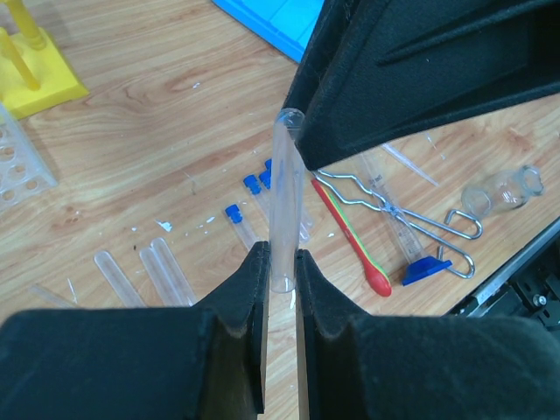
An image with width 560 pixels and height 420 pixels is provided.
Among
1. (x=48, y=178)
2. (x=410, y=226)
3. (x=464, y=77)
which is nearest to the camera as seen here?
(x=464, y=77)

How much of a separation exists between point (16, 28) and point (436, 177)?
0.483 metres

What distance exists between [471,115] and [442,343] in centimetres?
8.5

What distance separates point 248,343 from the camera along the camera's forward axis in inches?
2.56

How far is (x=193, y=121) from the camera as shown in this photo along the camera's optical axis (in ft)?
1.180

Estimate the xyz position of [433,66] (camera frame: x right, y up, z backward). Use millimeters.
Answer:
(41, 40, -93)

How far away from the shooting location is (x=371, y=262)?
358mm

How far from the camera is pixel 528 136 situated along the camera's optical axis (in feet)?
1.568

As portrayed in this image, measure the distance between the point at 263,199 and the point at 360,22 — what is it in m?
0.273

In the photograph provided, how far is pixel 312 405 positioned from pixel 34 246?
1.033 ft

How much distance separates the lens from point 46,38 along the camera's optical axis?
0.329m

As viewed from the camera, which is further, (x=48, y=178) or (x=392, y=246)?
(x=392, y=246)

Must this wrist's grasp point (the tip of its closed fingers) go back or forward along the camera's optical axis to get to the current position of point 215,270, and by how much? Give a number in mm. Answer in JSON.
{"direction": "forward", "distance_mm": 174}

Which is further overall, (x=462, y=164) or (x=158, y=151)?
(x=462, y=164)

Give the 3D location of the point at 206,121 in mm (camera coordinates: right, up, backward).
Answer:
(-84, 98, -363)

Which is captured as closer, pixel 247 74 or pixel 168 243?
pixel 168 243

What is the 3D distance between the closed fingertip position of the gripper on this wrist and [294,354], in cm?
20.5

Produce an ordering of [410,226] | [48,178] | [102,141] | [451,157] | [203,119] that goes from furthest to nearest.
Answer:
[451,157]
[410,226]
[203,119]
[102,141]
[48,178]

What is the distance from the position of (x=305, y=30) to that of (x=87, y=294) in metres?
0.378

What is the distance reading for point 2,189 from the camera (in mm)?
270

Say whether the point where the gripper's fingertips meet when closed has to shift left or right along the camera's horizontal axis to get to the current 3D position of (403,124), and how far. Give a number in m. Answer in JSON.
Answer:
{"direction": "right", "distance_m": 0.036}

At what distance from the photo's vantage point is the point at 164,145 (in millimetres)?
344

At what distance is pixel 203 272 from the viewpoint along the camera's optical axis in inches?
12.60

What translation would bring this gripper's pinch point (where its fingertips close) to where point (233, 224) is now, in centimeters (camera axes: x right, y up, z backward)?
(-5.1, 0.7, -19.0)

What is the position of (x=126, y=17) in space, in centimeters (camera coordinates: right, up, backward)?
(-17.6, 21.6, -37.3)

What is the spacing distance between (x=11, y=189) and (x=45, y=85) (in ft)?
0.362

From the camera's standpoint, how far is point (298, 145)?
10.4 centimetres
